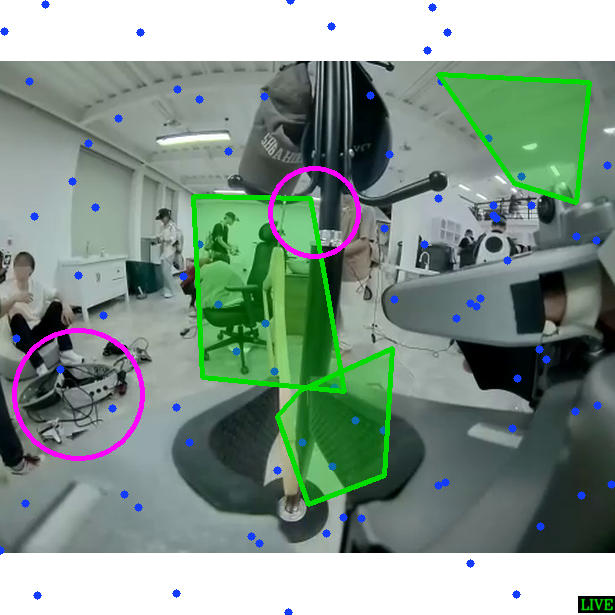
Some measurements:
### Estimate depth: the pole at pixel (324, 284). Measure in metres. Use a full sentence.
From the lens, the pole at pixel (324, 284) is about 0.26 meters away.

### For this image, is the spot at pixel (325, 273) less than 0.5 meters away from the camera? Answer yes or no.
yes

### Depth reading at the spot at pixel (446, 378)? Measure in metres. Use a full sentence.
Measured from the camera, the spot at pixel (446, 378) is 1.47 meters away.

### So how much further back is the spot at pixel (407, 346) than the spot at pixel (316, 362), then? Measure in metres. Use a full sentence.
Subtracting the depth of the spot at pixel (316, 362) from that of the spot at pixel (407, 346) gives 1.76 meters.

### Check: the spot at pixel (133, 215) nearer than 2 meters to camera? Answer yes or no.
no

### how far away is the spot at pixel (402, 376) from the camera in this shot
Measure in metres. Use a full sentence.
Looking through the camera, the spot at pixel (402, 376) is about 1.53 meters away.

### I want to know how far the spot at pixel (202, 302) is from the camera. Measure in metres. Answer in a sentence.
The distance between the camera and the spot at pixel (202, 302) comes out to 1.46 meters.

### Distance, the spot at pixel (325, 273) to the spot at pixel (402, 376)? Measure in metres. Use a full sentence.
A string stretched from the spot at pixel (325, 273) to the spot at pixel (402, 376) would measure 1.66 meters.

